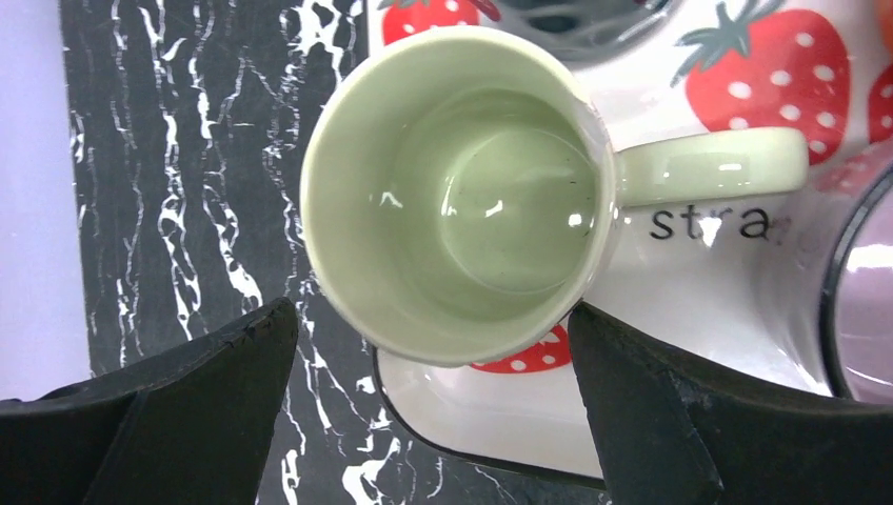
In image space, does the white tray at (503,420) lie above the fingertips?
No.
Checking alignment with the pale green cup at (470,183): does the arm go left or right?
Looks like right.
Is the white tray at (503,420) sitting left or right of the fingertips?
Right!
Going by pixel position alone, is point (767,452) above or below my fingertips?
Point (767,452) appears below the fingertips in the picture.
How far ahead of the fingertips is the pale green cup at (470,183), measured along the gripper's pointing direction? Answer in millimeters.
About 51 mm, forward only.
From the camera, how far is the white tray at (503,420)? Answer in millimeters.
Roughly 202 mm from the viewpoint.
